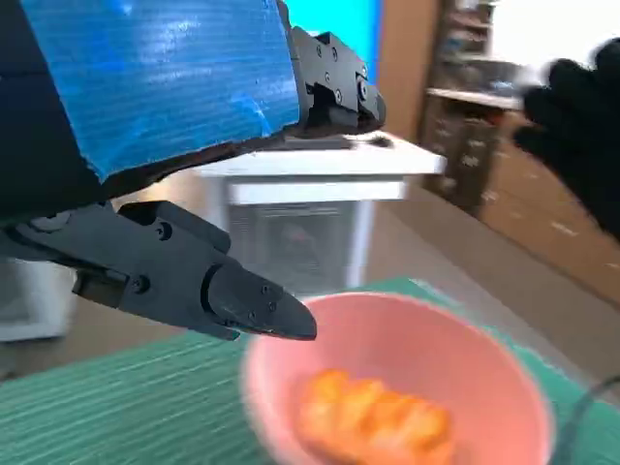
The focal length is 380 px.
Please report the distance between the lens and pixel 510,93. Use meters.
It's roughly 2.618 meters from the lens.
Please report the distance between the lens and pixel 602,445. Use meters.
It's roughly 0.329 meters from the lens.
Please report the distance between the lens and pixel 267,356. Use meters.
It's roughly 0.292 meters from the lens.
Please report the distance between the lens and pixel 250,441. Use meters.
It's roughly 0.309 meters from the lens.
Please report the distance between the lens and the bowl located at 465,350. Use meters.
It's roughly 0.325 meters from the lens.
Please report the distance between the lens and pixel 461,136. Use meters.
It's roughly 2.882 meters from the lens.
